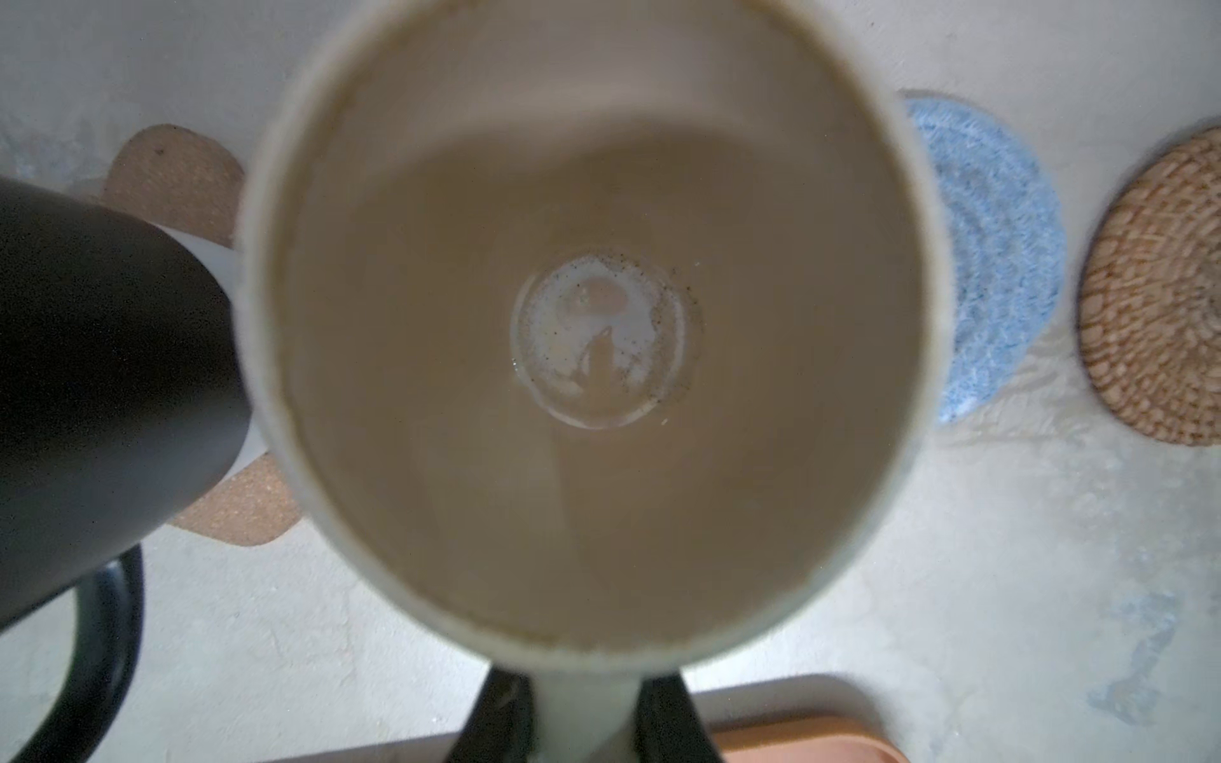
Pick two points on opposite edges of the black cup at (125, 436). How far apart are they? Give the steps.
Real size ≈ 10.7 cm
Endpoints: (125, 215), (125, 695)
Apparent size = 695 − 215 = 480 px
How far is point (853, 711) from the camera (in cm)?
17.2
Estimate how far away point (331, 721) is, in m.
0.165
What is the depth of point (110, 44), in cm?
13.3
